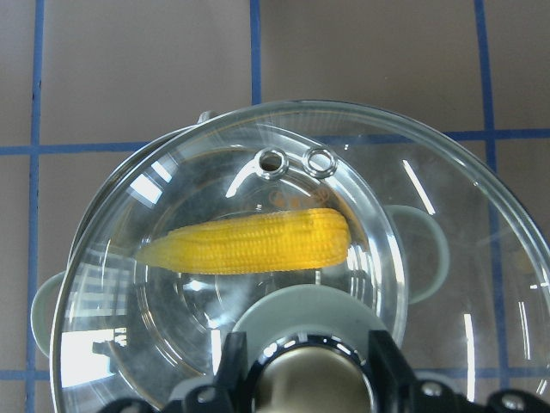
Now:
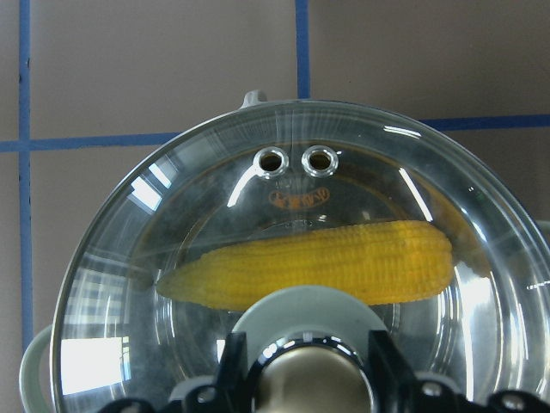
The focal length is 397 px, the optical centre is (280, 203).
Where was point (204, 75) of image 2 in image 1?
[179, 96]
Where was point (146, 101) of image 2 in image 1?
[132, 116]
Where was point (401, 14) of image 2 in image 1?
[334, 52]
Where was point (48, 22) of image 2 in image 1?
[57, 53]
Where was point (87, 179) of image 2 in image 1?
[84, 177]
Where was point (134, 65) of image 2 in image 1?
[124, 88]
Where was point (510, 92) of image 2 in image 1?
[417, 114]
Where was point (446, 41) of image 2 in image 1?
[368, 74]
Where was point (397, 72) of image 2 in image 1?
[329, 97]
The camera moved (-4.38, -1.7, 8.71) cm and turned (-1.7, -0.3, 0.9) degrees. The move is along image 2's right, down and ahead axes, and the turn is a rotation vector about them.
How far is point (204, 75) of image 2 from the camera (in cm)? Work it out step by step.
Match in image 1: (179, 96)
Lens distortion: small
Without the rotation = (179, 96) rotated by (1.7, 0.3, -0.9) degrees = (179, 85)
Shift in x = 179 - 204 = -25 px
Pixels from centre = 179 - 280 = -101 px
Depth = (focal length * move right - pixels from centre * move ahead) / shift = (397 * (-4.38) - (-101) * 8.71) / (-25) = (-1738.86 - (-879.71)) / (-25) = -859.15 / (-25) = 34.4 cm
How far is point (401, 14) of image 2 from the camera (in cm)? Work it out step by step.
Match in image 1: (334, 52)
Lens distortion: small
Without the rotation = (334, 52) rotated by (1.7, 0.3, -0.9) degrees = (334, 37)
Shift in x = 334 - 401 = -67 px
Pixels from centre = 334 - 280 = 54 px
Depth = (focal length * move right - pixels from centre * move ahead) / shift = (397 * (-4.38) - 54 * 8.71) / (-67) = (-1738.86 - 470.34) / (-67) = -2209.2 / (-67) = 33.0 cm
